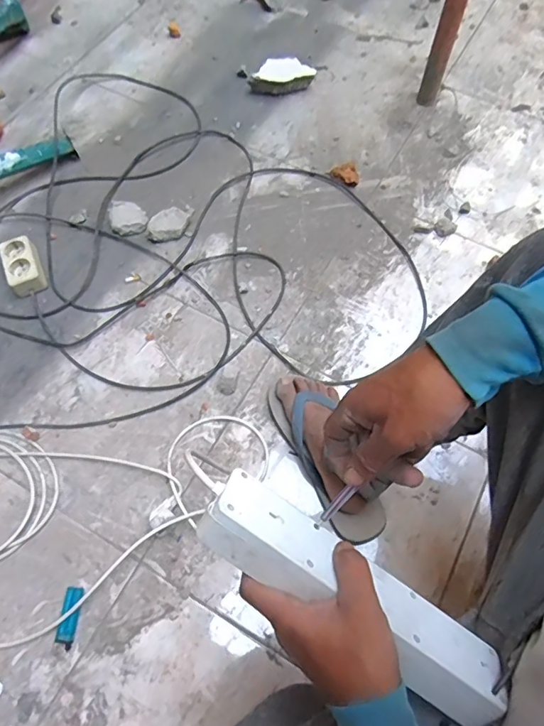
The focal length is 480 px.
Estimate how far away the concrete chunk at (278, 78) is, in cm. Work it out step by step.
Endpoints: (249, 78), (316, 74)
True size: about 15.2 cm
Size in pixels = sqrt((316 - 249)^2 + (78 - 74)^2) = 67 px
Depth = focal length * true size / size in pixels = 480 * 15.2 / 67 = 108.9 cm
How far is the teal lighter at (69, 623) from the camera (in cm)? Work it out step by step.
Endpoints: (81, 587), (66, 651)
True size: about 9.0 cm
Size in pixels = sqrt((81 - 66)^2 + (651 - 587)^2) = 66 px
Depth = focal length * true size / size in pixels = 480 * 9.0 / 66 = 65.5 cm
